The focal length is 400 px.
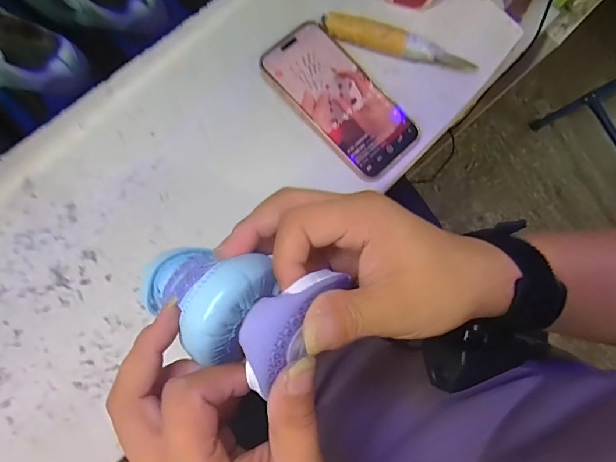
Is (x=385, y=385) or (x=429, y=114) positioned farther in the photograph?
(x=429, y=114)

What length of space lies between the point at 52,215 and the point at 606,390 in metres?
0.433

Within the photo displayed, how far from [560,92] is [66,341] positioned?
1.674 meters

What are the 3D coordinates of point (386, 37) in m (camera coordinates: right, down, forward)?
(0.079, -0.195, 0.405)

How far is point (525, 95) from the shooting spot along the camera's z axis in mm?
1454

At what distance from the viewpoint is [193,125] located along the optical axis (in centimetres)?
38.8

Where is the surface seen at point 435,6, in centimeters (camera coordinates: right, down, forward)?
(13.5, -24.0, 42.7)

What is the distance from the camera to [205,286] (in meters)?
0.194

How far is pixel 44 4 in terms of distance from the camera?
1.507 ft

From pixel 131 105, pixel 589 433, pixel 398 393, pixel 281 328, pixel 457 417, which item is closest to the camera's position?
pixel 281 328

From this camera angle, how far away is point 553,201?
1.365 m

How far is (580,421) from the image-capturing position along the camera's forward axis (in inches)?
8.58

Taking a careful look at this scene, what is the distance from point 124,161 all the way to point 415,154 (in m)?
0.282

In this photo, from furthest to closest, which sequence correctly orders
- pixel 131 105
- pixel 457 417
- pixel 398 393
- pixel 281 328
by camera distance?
1. pixel 131 105
2. pixel 398 393
3. pixel 457 417
4. pixel 281 328

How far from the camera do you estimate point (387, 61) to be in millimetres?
413

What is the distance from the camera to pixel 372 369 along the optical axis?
39.3 cm

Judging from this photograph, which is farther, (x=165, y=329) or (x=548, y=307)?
(x=548, y=307)

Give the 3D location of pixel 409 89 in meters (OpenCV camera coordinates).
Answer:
(0.105, -0.147, 0.416)

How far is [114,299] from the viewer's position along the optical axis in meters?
0.353

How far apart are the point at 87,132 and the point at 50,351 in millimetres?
198

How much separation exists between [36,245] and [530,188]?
141.3 cm

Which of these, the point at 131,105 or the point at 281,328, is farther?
the point at 131,105

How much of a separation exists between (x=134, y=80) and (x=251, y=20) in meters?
0.131
